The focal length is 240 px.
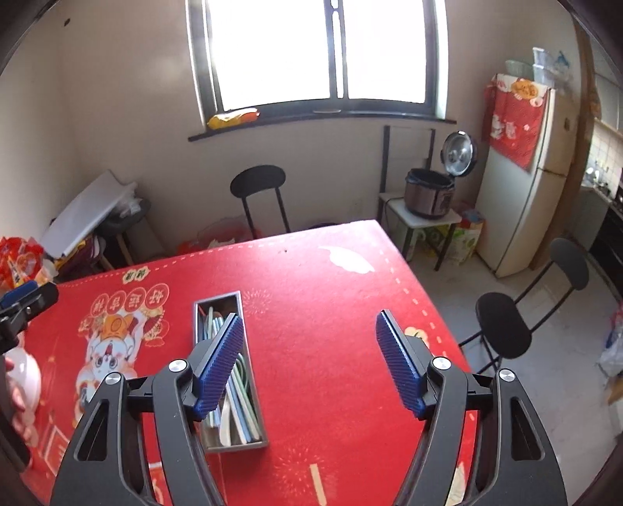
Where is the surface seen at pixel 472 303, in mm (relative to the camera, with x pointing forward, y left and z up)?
(1235, -1041, -278)

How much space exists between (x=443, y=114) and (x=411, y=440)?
164.7 cm

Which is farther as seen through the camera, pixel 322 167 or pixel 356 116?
pixel 322 167

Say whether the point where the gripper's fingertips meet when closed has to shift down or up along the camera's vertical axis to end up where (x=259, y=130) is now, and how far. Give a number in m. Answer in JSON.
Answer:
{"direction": "up", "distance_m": 0.671}

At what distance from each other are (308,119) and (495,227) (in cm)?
139.4

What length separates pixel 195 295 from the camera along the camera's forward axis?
1.619ft

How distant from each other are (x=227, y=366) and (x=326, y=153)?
4.187 feet

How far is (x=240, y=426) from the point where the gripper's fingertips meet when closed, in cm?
25.9

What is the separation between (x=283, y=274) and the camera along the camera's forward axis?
52.6 cm

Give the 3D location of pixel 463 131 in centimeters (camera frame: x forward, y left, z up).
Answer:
(120.2, -105.5, 86.0)

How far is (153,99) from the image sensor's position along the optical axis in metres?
0.813

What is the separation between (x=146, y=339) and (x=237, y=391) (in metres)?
0.255

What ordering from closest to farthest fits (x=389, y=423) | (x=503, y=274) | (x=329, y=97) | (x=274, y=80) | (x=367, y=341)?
(x=389, y=423) < (x=367, y=341) < (x=274, y=80) < (x=329, y=97) < (x=503, y=274)

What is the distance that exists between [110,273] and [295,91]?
120.7 cm

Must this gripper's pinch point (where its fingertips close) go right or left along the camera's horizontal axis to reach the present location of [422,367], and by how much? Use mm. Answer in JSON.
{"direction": "right", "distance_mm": 41}

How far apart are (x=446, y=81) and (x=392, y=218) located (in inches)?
39.44

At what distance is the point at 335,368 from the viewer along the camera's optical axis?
14.11 inches

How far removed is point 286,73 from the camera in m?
0.993

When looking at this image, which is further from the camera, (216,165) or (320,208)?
(320,208)

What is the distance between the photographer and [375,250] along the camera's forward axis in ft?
1.842

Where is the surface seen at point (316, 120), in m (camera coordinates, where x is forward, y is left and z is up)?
(1.075, -0.049, 0.696)

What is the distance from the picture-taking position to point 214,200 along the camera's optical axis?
1234 mm

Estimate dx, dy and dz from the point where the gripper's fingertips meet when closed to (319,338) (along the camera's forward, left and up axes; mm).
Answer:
(273, -21, -102)

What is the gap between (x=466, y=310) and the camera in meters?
1.201

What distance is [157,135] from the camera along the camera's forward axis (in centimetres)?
93.6

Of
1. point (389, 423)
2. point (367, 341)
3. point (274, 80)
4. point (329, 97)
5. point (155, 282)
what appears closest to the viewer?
point (389, 423)
